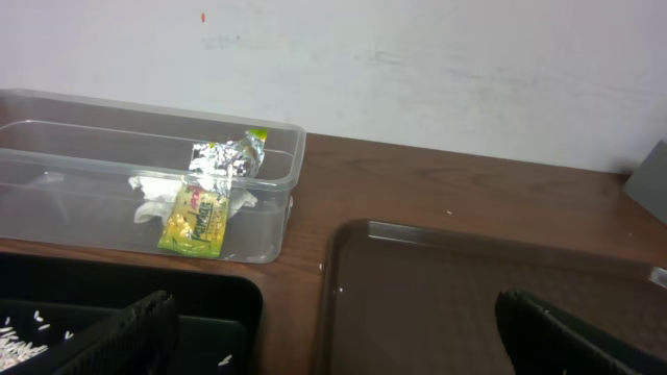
does point [466, 143] exceed 1.1 m in distance from the camera
(A) Yes (B) No
(B) No
does point [630, 130] exceed 0.4 m in distance from the camera
(A) Yes (B) No
(A) Yes
does point [283, 210] exceed 0.59 m in distance from the camera
(A) No (B) Yes
(A) No
does point [581, 39] exceed 1 m in distance from the camera
(A) Yes (B) No
(B) No
does point [598, 195] exceed 0.84 m in distance from the camera
(A) No (B) Yes
(A) No
does point [530, 89] exceed 1 m in distance from the camera
(A) No (B) Yes
(A) No
What distance separates point [21, 271] from the camera?
(A) 0.247 m (B) 0.114 m
(A) 0.247 m
